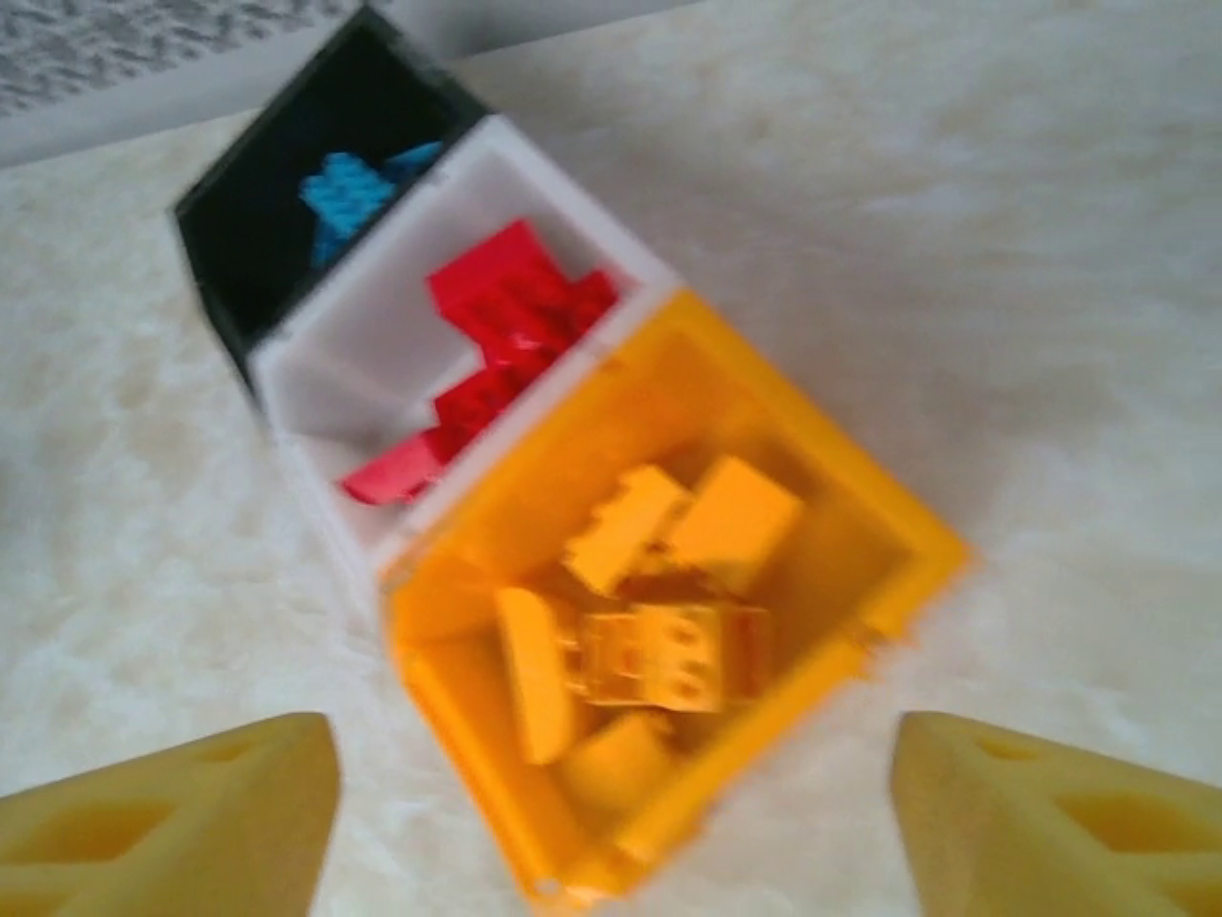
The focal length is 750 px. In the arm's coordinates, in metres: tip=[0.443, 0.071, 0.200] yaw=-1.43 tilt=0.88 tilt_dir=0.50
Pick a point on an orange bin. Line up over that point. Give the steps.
Orange bin: at (684, 396)
Going straight down, the gripper lands at: (786, 746)
Error right in the image ≈ -0.033 m
Error up in the image ≈ 0.119 m
Image right, in the arm's axes = (cos(yaw), sin(yaw)) = (cos(-1.43), sin(-1.43)) = (0.140, -0.990)
Image up, in the arm's axes = (-sin(yaw), cos(yaw)) = (0.990, 0.140)
Move = error right * image right + error up * image up = -0.033 * (0.140, -0.990) + 0.119 * (0.990, 0.140) = (0.113, 0.049) m
New position = tip + move = (0.443, 0.071) + (0.113, 0.049) = (0.556, 0.120) m
Length of the move = sqrt(0.113^2 + 0.049^2) = 0.123 m
Lined up already (within 0.02 m)? 0.123 >= 0.02, so no
